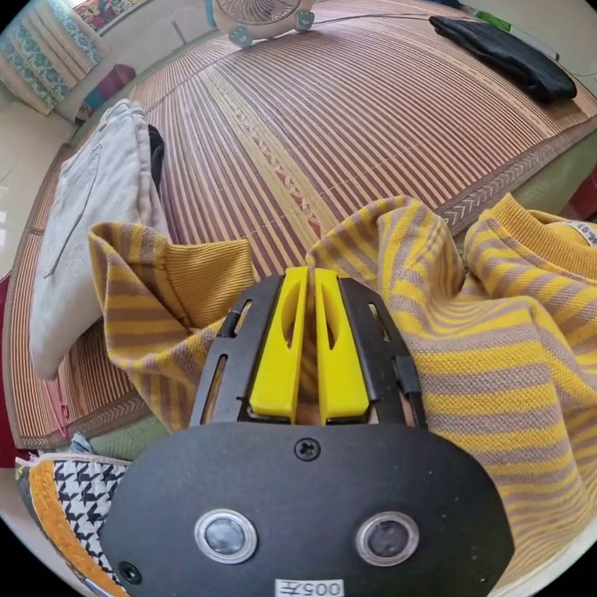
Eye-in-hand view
Please determine how far apart pixel x=289, y=100 and pixel x=468, y=161 are.
a) 151 mm
b) 302 mm
b
Which is further off, pixel x=289, y=100 or pixel x=351, y=138?
a) pixel x=351, y=138
b) pixel x=289, y=100
b
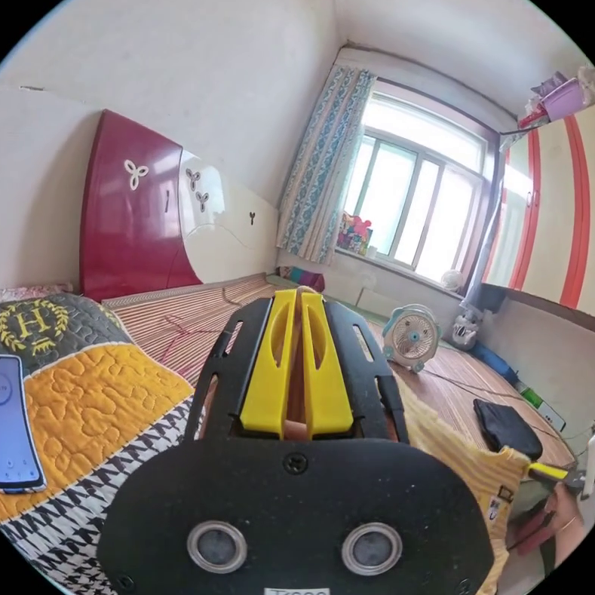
Please determine how far apart pixel x=174, y=344 and pixel x=391, y=183 are.
a) 2941 mm
b) 4873 mm
a
Which is further off, pixel x=280, y=121 or pixel x=353, y=283?
a) pixel x=353, y=283
b) pixel x=280, y=121
a
